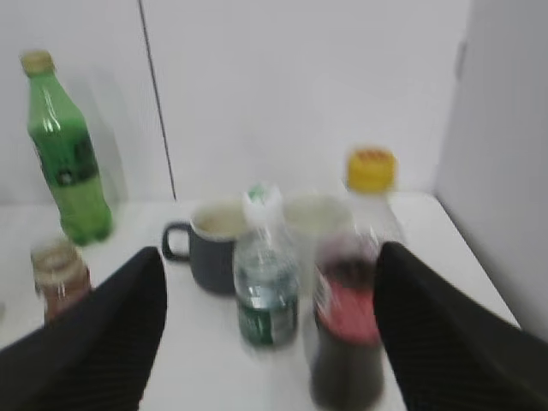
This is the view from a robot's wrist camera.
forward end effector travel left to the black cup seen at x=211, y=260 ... 27.4 centimetres
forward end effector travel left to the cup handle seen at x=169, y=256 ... 34.1 centimetres
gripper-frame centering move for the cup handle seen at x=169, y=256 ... 12.0 centimetres to the left, 21.6 centimetres down
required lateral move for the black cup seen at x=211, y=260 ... left
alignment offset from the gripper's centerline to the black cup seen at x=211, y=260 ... 5.9 centimetres to the left, 17.8 centimetres down
